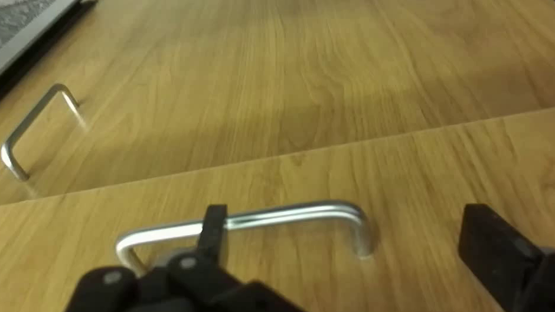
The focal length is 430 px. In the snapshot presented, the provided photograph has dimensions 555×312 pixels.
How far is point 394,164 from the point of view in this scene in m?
0.230

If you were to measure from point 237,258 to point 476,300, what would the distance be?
0.101m

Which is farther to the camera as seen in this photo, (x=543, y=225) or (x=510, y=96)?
(x=510, y=96)

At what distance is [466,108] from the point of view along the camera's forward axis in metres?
0.255

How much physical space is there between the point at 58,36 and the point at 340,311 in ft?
2.019

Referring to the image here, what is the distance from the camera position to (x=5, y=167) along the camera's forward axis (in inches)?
13.48

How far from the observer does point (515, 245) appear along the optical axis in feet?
0.423

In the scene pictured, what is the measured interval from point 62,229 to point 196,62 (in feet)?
0.697

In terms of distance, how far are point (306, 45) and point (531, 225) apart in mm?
247

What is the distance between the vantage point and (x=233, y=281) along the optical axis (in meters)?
0.106

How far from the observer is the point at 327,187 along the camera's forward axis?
0.229 metres

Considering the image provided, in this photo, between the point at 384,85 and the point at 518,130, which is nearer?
the point at 518,130

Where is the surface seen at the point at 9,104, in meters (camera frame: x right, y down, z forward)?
(-0.291, -0.056, 0.458)

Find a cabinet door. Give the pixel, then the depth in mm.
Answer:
[320, 59], 350 mm

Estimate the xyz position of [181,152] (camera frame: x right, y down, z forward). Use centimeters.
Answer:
(-6.6, -0.2, 29.3)

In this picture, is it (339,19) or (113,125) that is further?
(339,19)

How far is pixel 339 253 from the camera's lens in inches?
7.55

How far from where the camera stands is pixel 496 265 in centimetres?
13.7
